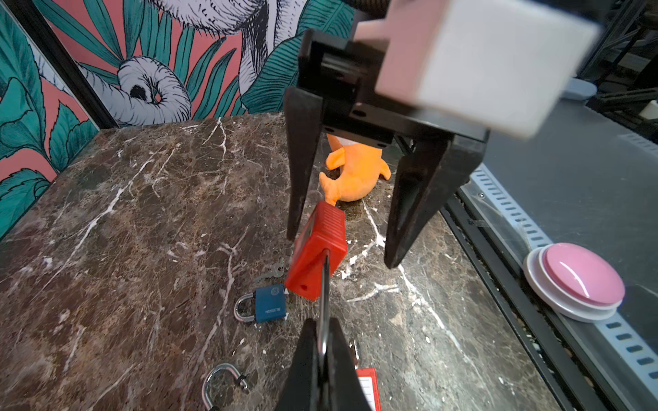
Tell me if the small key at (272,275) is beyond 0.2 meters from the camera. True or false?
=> true
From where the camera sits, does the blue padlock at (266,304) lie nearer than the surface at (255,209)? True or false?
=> true
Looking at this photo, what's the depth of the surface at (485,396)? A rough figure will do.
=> 0.23 meters
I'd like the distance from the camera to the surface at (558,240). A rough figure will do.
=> 0.33 meters
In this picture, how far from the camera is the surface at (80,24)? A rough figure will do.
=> 0.50 meters
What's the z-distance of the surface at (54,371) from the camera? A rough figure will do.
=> 0.25 meters
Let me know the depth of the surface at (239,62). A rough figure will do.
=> 0.60 meters
